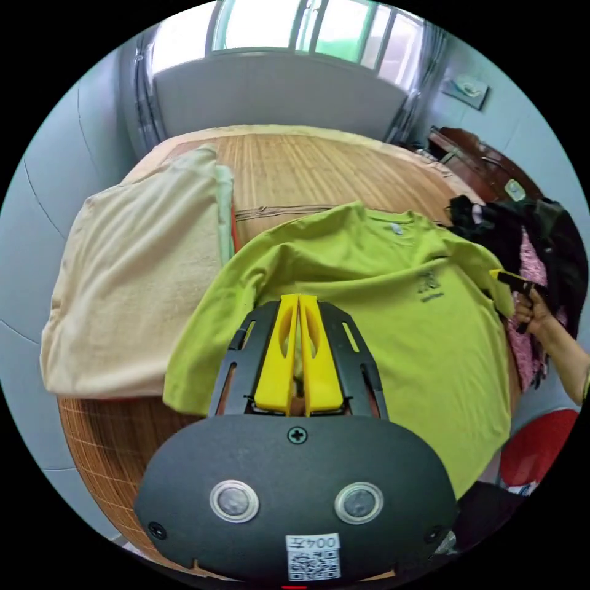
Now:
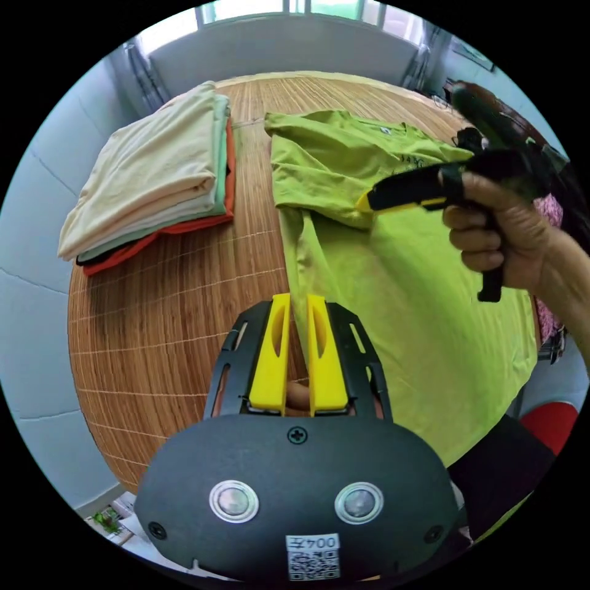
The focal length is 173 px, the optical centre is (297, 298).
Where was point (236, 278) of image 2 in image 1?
hidden
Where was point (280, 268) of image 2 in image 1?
hidden
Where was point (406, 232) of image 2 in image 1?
[417, 373]
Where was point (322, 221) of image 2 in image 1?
hidden
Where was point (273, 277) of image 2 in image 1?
hidden
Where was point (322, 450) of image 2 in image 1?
on the gripper
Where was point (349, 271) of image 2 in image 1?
hidden
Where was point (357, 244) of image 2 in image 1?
hidden
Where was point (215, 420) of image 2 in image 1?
on the gripper
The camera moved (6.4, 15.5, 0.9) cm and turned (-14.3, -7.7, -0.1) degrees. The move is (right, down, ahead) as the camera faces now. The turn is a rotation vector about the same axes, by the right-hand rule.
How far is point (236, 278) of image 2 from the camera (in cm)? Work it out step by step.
In image 1: hidden, so can't triangulate
Depth ≈ 18.9 cm
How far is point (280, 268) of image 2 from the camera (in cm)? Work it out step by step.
In image 1: hidden, so can't triangulate
Depth ≈ 19.2 cm
